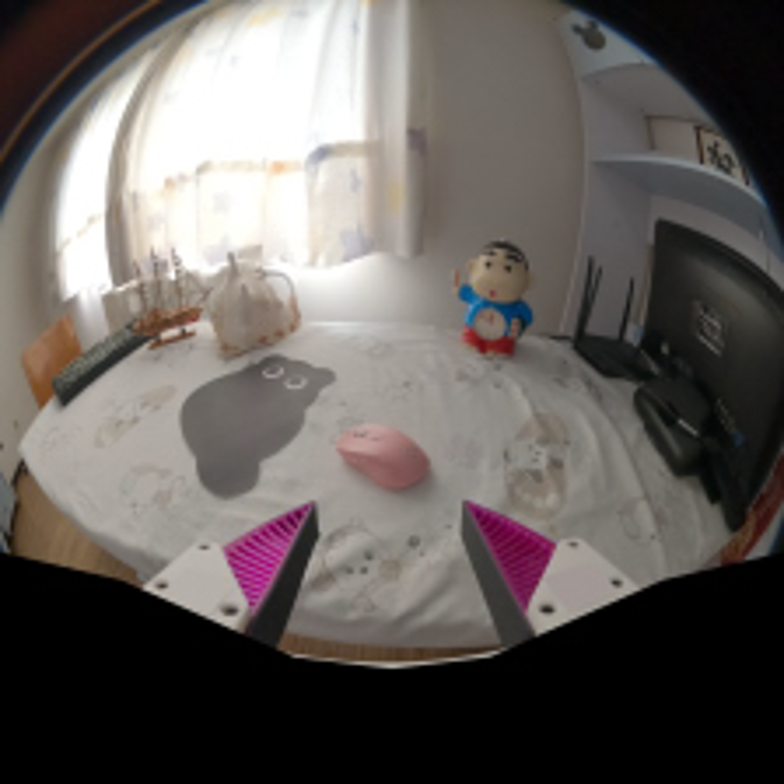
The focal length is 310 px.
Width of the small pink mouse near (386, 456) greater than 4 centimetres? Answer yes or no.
yes
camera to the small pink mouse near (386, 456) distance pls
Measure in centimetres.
About 32.3 centimetres from the camera.
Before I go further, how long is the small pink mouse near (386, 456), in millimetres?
99 millimetres.
